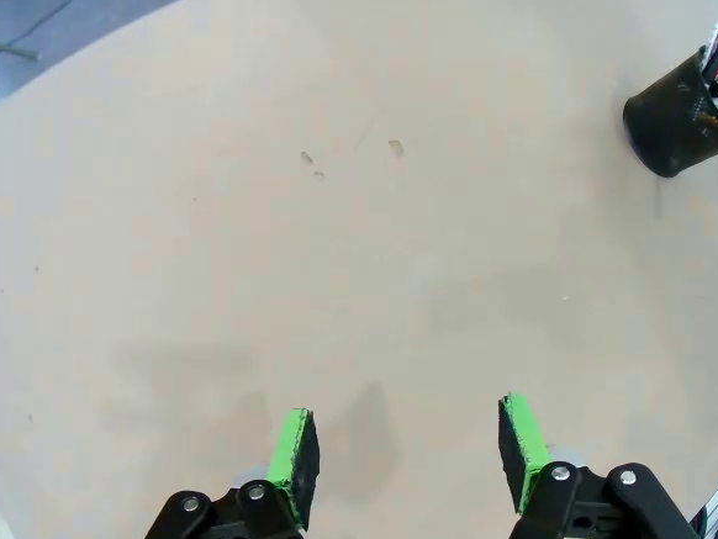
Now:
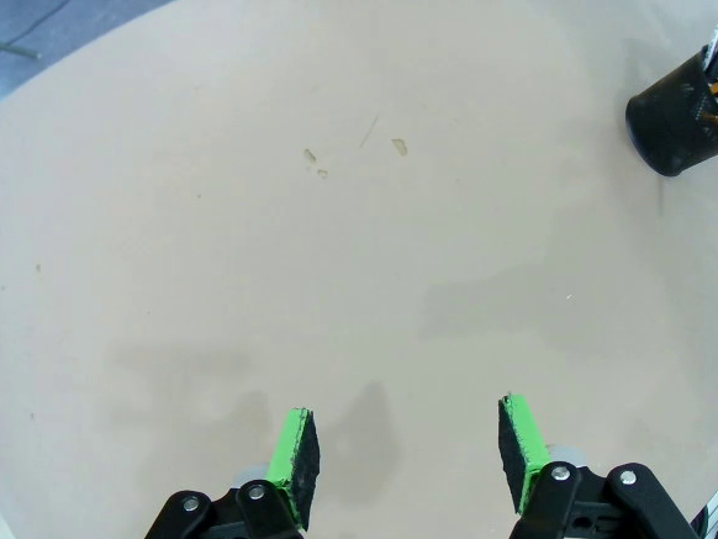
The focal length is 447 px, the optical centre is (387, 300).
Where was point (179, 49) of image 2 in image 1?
[178, 52]
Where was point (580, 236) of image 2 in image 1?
[577, 237]
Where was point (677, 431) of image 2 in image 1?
[676, 431]
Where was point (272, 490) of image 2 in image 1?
on the gripper
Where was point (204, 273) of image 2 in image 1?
[203, 274]
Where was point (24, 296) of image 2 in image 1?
[23, 297]
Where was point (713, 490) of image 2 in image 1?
[712, 490]
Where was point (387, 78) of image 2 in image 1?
[386, 80]
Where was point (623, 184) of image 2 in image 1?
[621, 185]
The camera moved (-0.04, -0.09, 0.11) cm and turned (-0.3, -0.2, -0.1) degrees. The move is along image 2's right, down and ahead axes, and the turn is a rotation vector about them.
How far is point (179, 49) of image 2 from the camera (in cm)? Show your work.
Match in image 1: (178, 52)
Lens distortion: too large to triangulate
Estimated depth ≈ 25.3 cm
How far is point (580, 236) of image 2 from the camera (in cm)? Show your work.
Match in image 1: (577, 237)
Lens distortion: too large to triangulate
Estimated depth ≈ 30.3 cm
